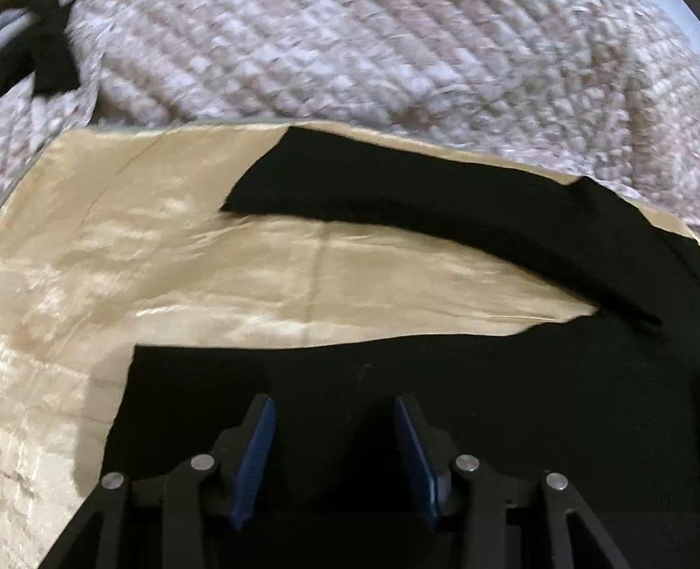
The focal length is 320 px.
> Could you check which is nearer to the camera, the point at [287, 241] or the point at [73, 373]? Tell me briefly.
The point at [73, 373] is in front.
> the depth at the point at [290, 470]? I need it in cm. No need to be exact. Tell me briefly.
Somewhere near 10 cm.
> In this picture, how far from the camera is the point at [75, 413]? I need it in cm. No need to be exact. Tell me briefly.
Maybe 10 cm.
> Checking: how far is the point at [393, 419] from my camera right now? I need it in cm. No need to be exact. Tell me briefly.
11 cm from the camera.
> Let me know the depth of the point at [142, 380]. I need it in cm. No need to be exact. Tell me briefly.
It's about 12 cm away.
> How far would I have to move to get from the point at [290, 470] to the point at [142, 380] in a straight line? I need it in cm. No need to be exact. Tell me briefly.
They're about 8 cm apart.
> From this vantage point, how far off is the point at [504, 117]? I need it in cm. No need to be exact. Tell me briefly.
Roughly 35 cm from the viewpoint.
